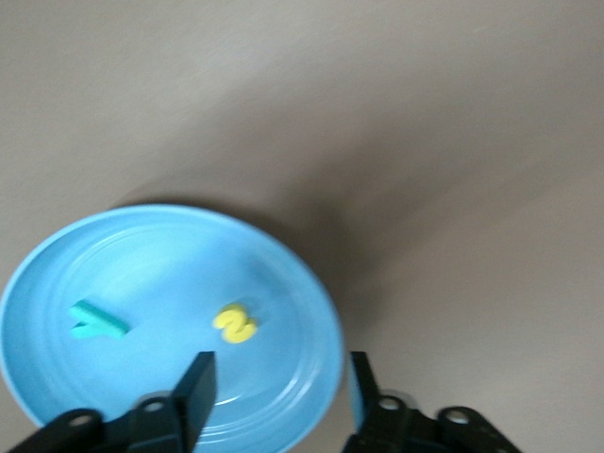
Operator: In this picture, how far from the camera is the spot at [15, 305]? [cm] Just the number.
Robot: 20.1
Operator: In this picture, how far from the camera is the blue plate located at [57, 284]? [cm] Just the number.
Robot: 20.7
Operator: In this picture, how far from the camera is the spot at [429, 37]? [cm] Just the number.
Robot: 18.7
Operator: In this picture, how far from the camera is the spot at [327, 424]? [cm] Just the number.
Robot: 27.1
Operator: In this picture, how far from the camera is the spot at [550, 123]? [cm] Just the number.
Robot: 20.7
Operator: In this picture, how far from the camera is the spot at [412, 49]? [cm] Just the number.
Robot: 18.9
Operator: Is the spot at [78, 410] further away from the camera than the spot at [501, 51]? Write 1 for yes and 0 for no.
Robot: 0
